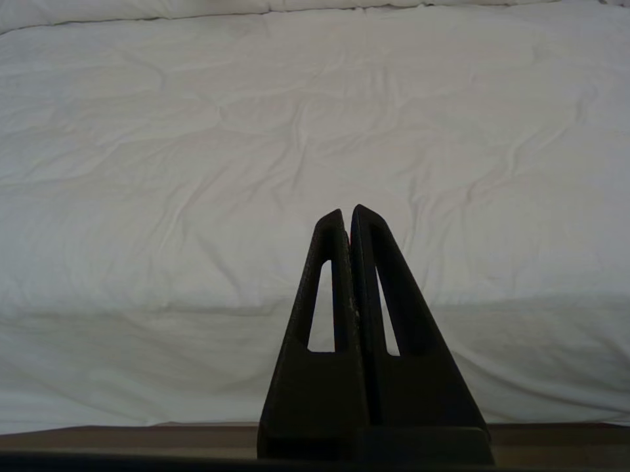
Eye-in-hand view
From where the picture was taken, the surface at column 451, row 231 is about 496 mm away.
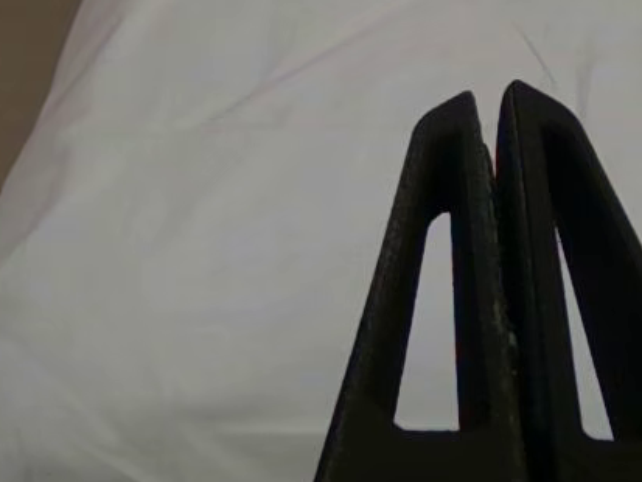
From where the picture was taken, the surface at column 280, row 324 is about 417 mm away.
